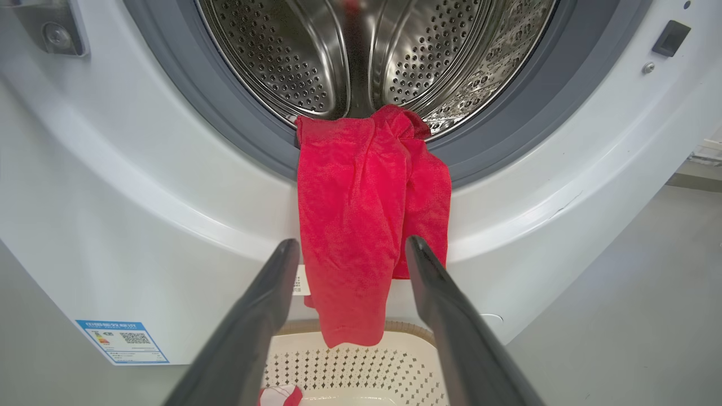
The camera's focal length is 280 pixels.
The photo places the basket at pixel 349,366 at a depth of 13.3 inches.
The surface at 277,31 lies at roughly 17.0 inches from the camera.
A straight line from the surface at 369,24 to the surface at 277,31 would be 5.8 inches long.
Along the camera's viewing axis, the surface at 527,121 is 8.7 inches out.
